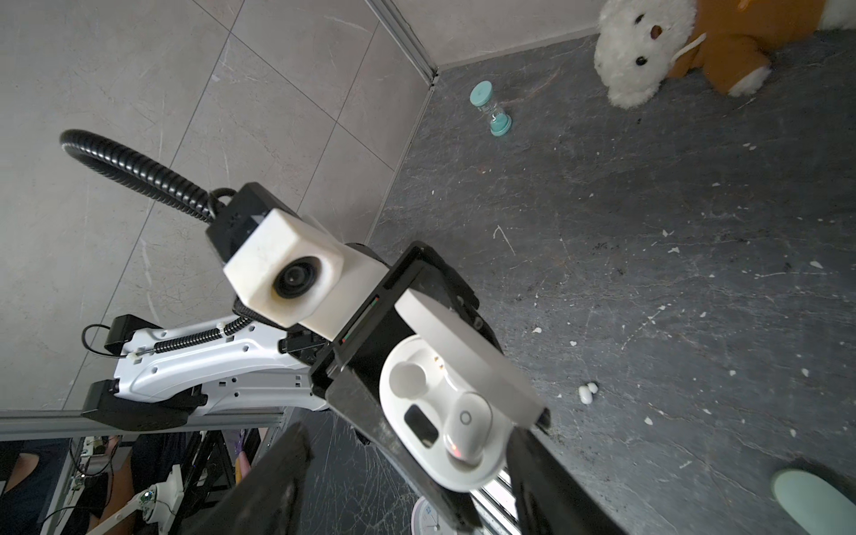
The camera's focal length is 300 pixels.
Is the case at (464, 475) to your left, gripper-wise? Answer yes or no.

No.

